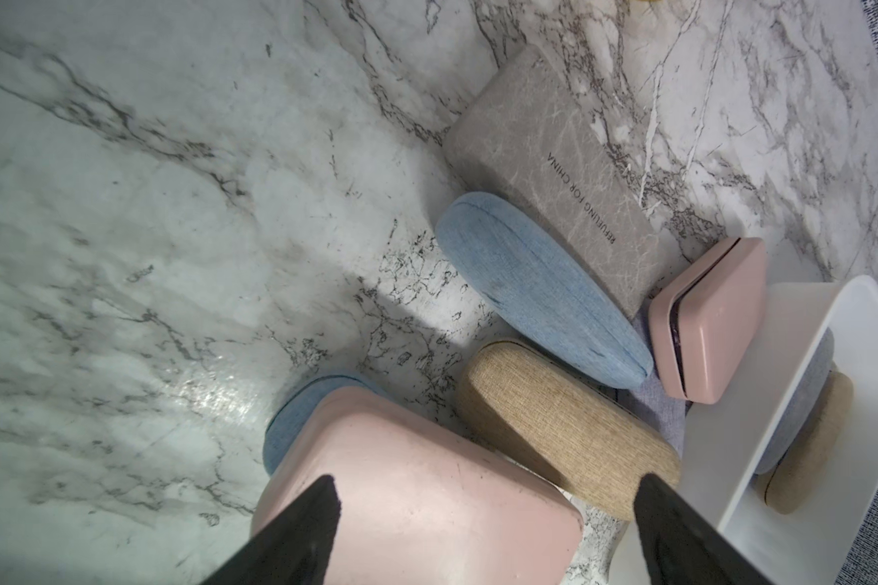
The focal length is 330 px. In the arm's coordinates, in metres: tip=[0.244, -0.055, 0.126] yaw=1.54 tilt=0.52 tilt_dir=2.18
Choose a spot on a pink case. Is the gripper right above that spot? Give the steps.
Pink case: pixel (406, 504)
Going straight down, the gripper lands at: (397, 361)
Gap right in the image ≈ -0.012 m (measured parallel to the ground, though from here the point appears right of the landing spot)
Gap up in the image ≈ -0.036 m
Image right, in the arm's axes = (cos(yaw), sin(yaw)) = (cos(1.54), sin(1.54)) = (0.031, 1.000)
Image up, in the arm's axes = (-sin(yaw), cos(yaw)) = (-1.000, 0.031)
Move = gap right × image right + gap up × image up = -0.012 × (0.031, 1.000) + (-0.036) × (-1.000, 0.031) = (0.036, -0.013) m
New position = tip + move = (0.244, -0.055) + (0.036, -0.013) = (0.280, -0.068) m
Length of the move = √(0.036² + (-0.013)²) = 0.038 m
Lined up (within 0.02 m)? 0.038 ≥ 0.02, so no
